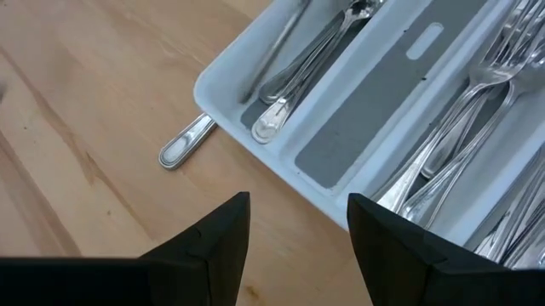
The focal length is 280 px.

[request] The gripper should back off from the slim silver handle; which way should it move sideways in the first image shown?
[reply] right
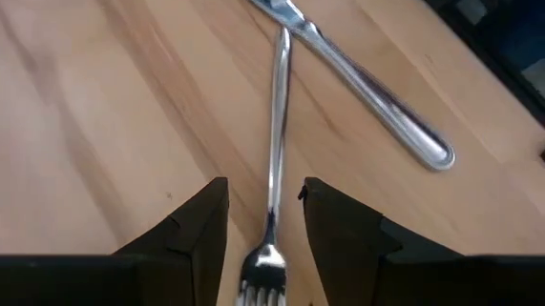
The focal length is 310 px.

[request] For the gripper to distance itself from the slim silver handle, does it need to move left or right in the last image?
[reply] left
